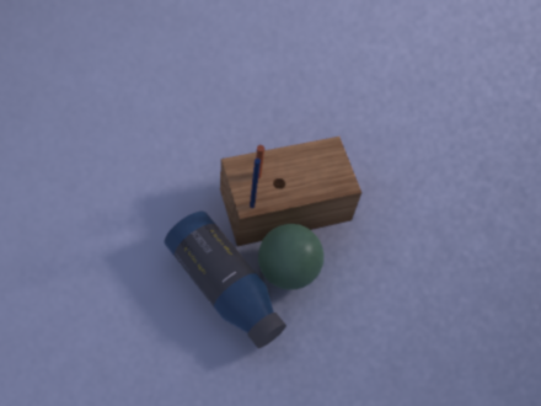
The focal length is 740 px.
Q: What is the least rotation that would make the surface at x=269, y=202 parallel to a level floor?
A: 0 degrees
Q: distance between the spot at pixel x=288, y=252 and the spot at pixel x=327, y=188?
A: 2.9 inches
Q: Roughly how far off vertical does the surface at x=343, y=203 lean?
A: 0 degrees
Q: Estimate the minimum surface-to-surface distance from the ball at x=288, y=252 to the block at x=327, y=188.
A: 0.2 inches
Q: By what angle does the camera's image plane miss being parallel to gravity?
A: 60 degrees
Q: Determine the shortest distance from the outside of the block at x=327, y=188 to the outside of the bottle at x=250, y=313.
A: 0.4 inches
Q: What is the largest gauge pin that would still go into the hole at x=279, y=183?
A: 0.4 inches
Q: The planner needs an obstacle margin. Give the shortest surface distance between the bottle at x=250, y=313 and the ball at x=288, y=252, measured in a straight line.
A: 0.2 inches
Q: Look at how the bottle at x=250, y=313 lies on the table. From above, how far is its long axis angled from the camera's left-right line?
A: 53 degrees
